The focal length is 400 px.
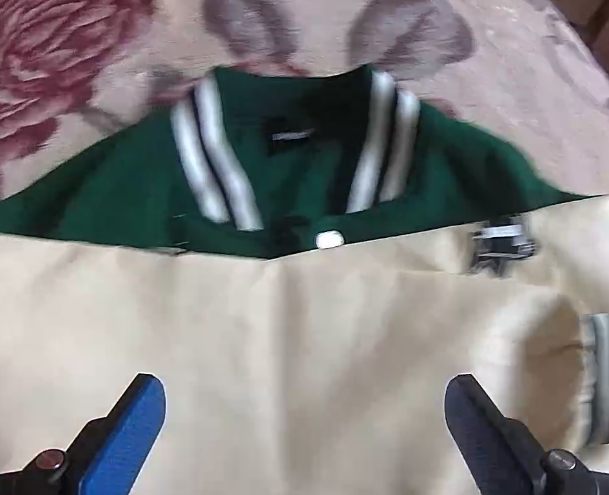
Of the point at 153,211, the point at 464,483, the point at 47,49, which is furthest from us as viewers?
the point at 47,49

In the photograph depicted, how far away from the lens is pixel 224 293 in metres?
0.23

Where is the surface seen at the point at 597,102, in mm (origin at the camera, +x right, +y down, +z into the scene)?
(378, -194, 384)

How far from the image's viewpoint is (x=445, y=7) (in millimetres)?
432

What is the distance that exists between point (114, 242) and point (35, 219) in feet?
0.25

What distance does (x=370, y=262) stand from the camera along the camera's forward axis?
24.1 cm

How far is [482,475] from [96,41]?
1.650 feet

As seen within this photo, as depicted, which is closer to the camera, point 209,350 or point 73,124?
point 209,350

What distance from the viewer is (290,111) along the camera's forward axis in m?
0.30

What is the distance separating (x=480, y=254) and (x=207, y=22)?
369 millimetres

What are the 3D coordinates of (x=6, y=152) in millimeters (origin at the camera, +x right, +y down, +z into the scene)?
(-290, -97, 298)

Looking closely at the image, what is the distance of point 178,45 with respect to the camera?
0.36m

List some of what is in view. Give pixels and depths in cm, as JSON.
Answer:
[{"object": "green varsity jacket", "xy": [314, 178], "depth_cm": 27.5}, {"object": "bed", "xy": [43, 74], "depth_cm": 34.3}]

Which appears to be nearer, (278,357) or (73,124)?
(278,357)

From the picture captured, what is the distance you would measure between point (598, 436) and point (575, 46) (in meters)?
0.56

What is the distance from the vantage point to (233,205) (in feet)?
0.85

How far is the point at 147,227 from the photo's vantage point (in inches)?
9.67

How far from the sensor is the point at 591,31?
91.4 centimetres
